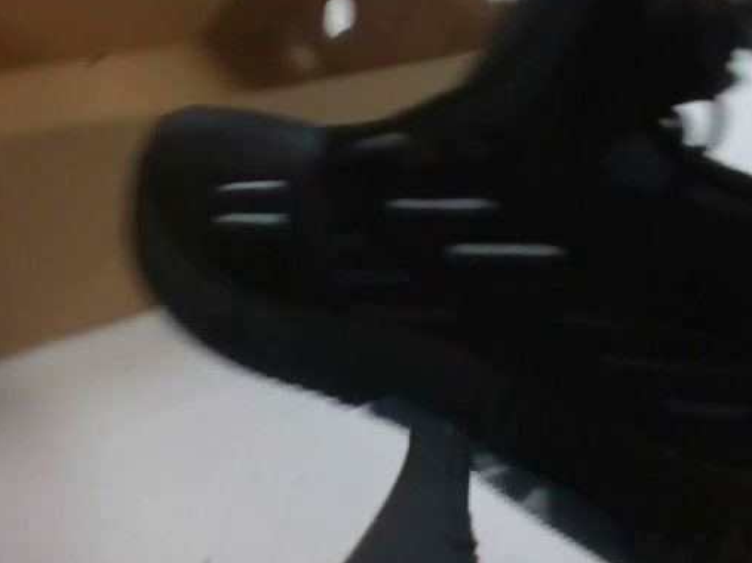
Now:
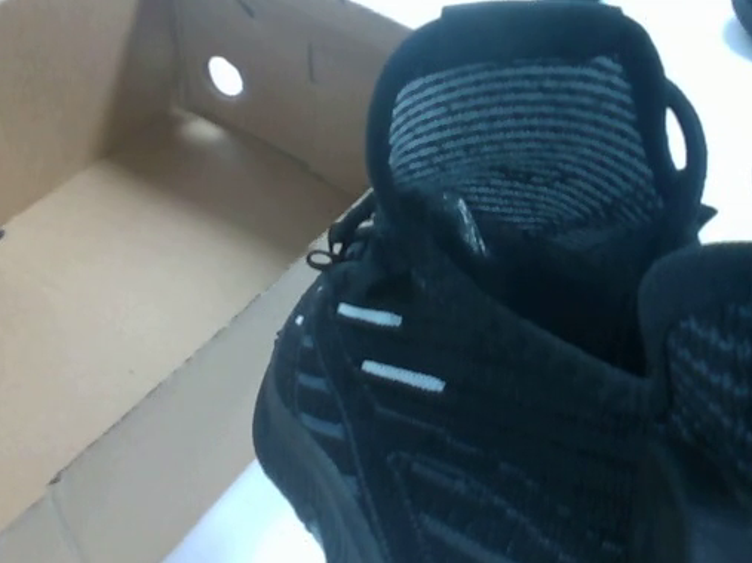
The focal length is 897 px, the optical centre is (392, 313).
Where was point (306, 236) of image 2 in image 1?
hidden
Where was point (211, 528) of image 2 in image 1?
[149, 330]
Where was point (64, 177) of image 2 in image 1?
[170, 43]
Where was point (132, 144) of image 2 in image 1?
[239, 45]
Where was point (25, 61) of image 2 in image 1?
out of view
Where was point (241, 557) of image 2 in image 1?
[161, 360]
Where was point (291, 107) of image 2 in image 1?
[380, 54]
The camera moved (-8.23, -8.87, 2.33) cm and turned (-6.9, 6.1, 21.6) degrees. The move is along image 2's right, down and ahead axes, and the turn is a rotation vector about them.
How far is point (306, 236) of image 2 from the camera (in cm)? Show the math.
Match in image 1: hidden, so can't triangulate
Estimated depth ≈ 52.7 cm
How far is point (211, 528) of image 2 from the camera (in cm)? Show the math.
Match in image 1: (149, 330)
Lens distortion: small
With the camera's turn undone = (149, 330) rotated by (6.9, -6.1, -21.6) degrees = (50, 333)
Disparity in y = 333 - 528 = -195 px
Pixels from centre = 333 - 313 = 20 px
Depth = (focal length · move down - pixels from centre · move ahead) / disparity = (897 · (-8.87) - 20 · 2.33) / (-195) = (-7956.39 - 46.6) / (-195) = -8002.99 / (-195) = 41.0 cm
